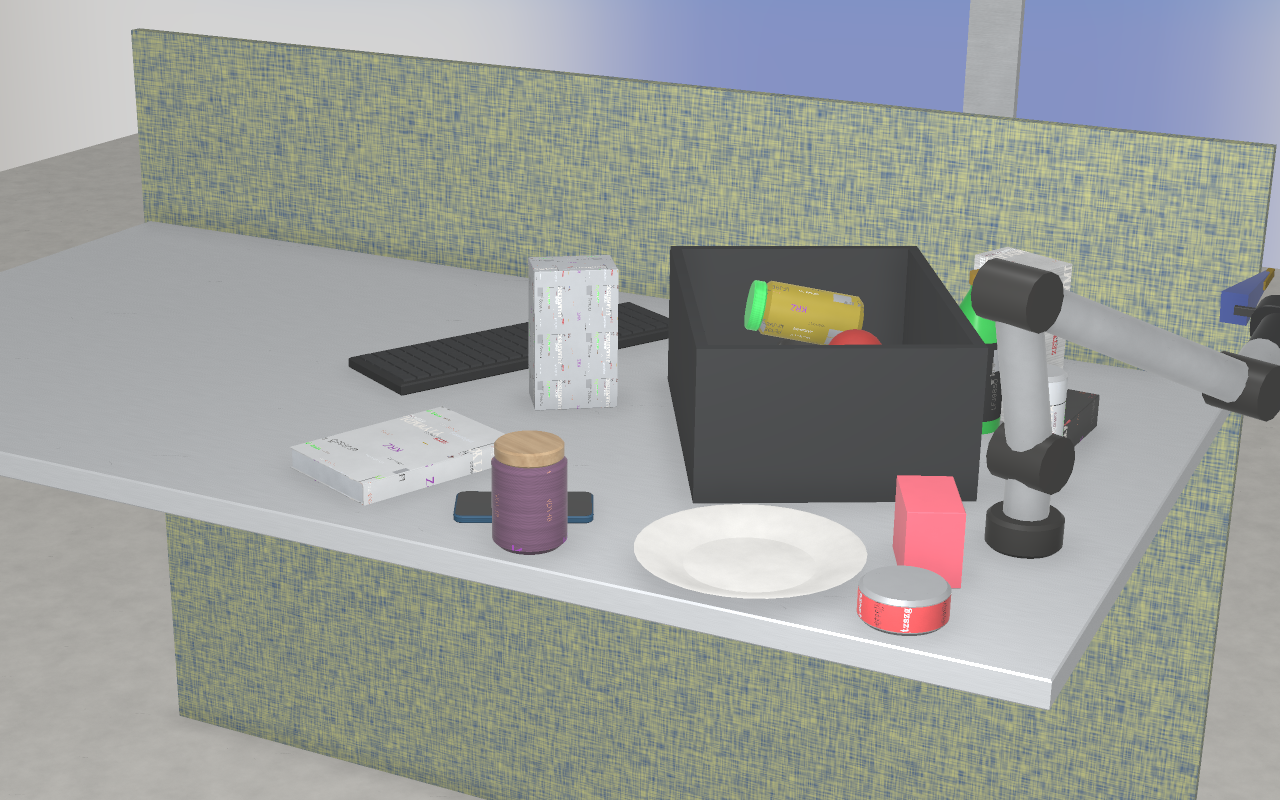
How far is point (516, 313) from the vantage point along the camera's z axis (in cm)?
271.7

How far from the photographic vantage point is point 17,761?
330.3cm

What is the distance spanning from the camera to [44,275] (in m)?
2.859

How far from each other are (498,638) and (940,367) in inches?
48.87

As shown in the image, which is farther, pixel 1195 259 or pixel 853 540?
pixel 1195 259

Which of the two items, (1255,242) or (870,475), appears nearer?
(870,475)

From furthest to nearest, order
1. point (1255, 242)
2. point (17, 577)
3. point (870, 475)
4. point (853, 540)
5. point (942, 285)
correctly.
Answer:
point (17, 577) > point (1255, 242) > point (942, 285) > point (870, 475) > point (853, 540)

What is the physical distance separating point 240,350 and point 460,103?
530mm

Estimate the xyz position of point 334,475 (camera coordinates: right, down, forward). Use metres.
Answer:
(-0.322, 0.080, 2.107)

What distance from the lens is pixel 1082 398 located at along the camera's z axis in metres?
2.300

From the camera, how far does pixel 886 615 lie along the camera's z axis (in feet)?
5.895

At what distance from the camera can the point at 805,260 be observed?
2.411 metres

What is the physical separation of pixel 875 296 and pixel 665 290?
0.439 m

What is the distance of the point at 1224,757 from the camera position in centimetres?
337.1

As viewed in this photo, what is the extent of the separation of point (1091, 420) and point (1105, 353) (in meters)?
0.373

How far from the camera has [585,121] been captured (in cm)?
276.6

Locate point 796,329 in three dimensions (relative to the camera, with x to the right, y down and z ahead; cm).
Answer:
(17.8, -8.0, 227.8)
